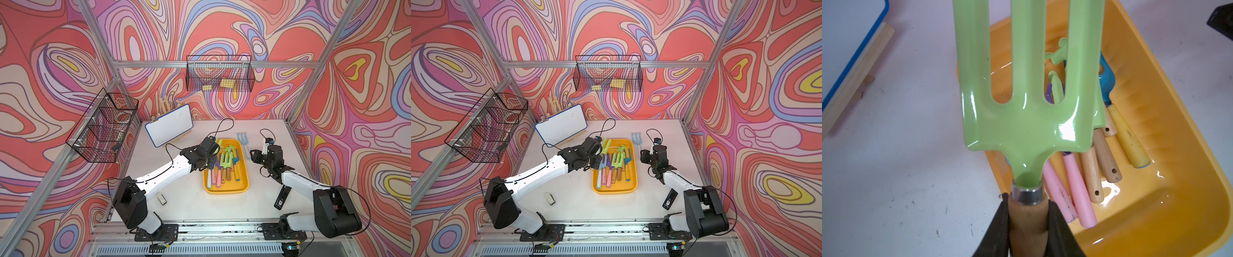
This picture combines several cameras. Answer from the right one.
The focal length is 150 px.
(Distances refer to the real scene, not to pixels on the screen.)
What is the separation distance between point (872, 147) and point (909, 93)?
107mm

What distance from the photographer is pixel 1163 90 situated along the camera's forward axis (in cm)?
19.5

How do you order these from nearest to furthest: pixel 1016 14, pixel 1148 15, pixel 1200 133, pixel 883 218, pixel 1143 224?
pixel 1016 14 < pixel 1200 133 < pixel 1143 224 < pixel 883 218 < pixel 1148 15

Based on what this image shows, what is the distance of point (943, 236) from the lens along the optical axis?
0.236m

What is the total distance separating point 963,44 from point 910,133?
0.847 ft

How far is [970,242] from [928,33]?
1.177 ft

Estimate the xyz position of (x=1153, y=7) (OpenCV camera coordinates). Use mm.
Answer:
(238, -214, 276)

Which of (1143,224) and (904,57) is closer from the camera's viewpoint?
(1143,224)

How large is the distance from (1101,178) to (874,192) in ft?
1.245

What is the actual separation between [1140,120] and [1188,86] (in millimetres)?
113

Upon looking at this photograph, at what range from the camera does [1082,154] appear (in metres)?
0.227

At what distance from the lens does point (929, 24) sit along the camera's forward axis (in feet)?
0.928

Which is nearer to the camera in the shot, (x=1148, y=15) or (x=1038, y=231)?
(x=1038, y=231)

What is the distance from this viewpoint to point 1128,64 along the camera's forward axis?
0.753 ft

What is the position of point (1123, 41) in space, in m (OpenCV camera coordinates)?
(0.147, -0.125, 0.223)

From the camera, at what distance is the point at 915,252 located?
0.770ft

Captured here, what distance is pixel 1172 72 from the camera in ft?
0.857

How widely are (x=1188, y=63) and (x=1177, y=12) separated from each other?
9.7 centimetres

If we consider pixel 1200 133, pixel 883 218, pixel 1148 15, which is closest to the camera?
pixel 1200 133

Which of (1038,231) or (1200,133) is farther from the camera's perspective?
(1200,133)

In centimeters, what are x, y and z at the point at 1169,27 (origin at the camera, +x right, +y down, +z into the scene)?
(26.4, -17.5, 27.1)

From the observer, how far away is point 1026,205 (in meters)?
0.075

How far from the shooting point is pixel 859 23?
219 mm
